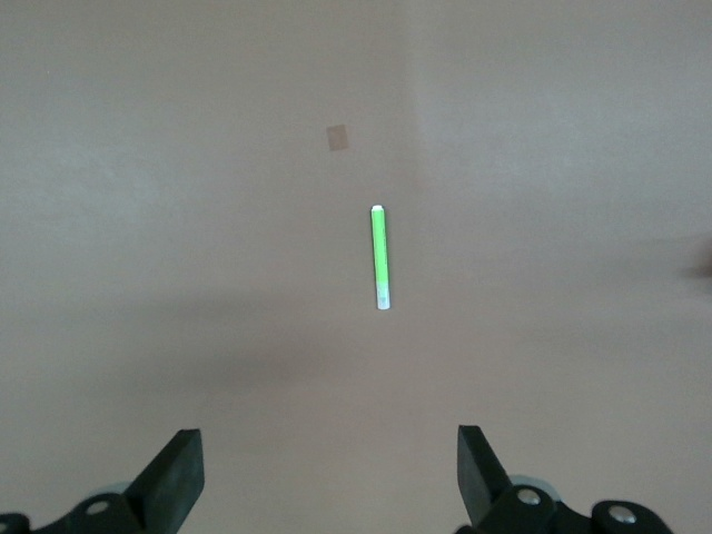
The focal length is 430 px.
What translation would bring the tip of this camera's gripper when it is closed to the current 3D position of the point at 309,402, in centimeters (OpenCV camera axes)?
(-5.7, 11.5, 42.0)

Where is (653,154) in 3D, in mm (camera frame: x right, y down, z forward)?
(366, -147, 532)

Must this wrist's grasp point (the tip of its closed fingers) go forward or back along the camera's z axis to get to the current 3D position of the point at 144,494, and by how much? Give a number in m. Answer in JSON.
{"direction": "back", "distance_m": 0.051}

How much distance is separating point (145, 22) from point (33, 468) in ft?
2.05

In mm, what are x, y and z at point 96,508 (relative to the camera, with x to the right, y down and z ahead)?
(-63, 56, 102)

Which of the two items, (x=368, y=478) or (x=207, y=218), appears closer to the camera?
(x=207, y=218)

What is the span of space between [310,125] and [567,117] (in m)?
0.32

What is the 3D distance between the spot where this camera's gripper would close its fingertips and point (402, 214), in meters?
0.41

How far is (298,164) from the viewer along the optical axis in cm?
54.4

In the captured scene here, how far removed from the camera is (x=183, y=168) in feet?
1.80

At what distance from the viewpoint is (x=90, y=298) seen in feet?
1.88

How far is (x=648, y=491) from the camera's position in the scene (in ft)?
1.93

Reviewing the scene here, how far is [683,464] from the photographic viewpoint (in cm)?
58.2

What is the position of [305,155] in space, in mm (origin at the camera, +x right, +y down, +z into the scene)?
(-68, -147, 543)

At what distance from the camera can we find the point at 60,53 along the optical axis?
53.3 centimetres

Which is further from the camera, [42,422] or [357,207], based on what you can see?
[42,422]

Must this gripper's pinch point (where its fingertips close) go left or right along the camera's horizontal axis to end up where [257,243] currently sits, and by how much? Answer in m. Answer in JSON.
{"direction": "left", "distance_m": 0.122}

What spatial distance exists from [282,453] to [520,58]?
0.60m

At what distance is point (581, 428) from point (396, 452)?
0.828ft

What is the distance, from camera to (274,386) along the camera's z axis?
1.912 feet

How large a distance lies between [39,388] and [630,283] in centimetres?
80.7

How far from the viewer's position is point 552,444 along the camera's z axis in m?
0.58

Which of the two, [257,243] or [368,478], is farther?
[368,478]

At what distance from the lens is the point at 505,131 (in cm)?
53.3

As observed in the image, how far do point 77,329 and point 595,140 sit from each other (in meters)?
0.72
